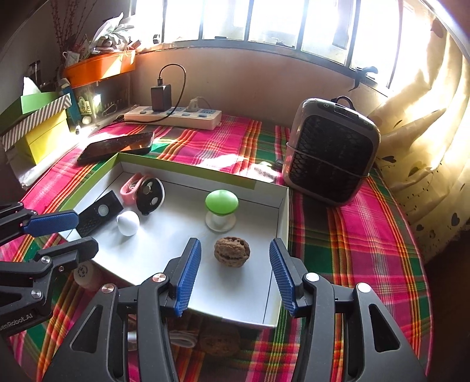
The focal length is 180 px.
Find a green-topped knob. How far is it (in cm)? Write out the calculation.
Location: (221, 202)
Endpoints: (205, 202), (238, 202)
Apparent span = 238 - 205 = 33 px
Actual span ≈ 3.2 cm
Distance = focal length * actual span / apparent span = 180 * 3.2 / 33 = 17.5 cm
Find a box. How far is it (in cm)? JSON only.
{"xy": [243, 295], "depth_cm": 14.1}
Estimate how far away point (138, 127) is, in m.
0.369
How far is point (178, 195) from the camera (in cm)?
21.6
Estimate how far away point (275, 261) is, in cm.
10.2
